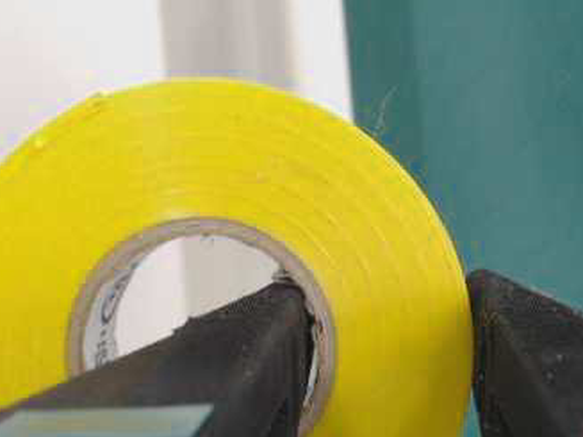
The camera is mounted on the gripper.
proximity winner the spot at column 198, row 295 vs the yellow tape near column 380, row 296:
The yellow tape near column 380, row 296.
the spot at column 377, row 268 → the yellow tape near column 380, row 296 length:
0.004 m.
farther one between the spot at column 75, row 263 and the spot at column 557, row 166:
The spot at column 557, row 166.
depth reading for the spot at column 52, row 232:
0.144 m.
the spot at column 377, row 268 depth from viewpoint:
0.144 m.
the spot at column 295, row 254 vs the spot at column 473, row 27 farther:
The spot at column 473, row 27.
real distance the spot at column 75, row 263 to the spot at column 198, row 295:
0.100 m.
